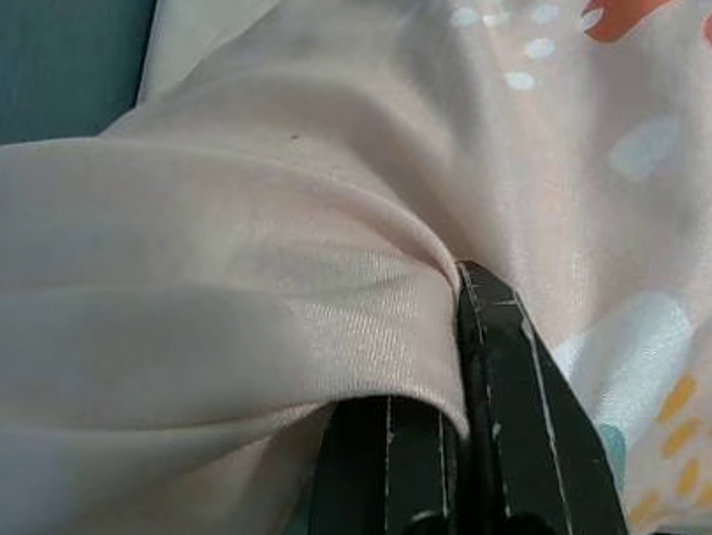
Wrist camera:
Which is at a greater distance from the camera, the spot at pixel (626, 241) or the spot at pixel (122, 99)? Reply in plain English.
Probably the spot at pixel (122, 99).

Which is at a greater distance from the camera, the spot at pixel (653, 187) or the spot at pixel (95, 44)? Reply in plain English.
Probably the spot at pixel (95, 44).

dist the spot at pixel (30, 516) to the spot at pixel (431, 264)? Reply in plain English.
My estimate is 5.6 centimeters.

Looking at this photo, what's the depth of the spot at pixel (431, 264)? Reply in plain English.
The spot at pixel (431, 264) sits about 9.8 centimeters away.

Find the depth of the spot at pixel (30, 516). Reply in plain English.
About 8.3 centimeters.

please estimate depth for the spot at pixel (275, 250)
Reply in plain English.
About 9.6 centimeters.

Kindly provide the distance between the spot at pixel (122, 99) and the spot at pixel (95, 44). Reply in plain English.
Close to 4.6 centimeters.

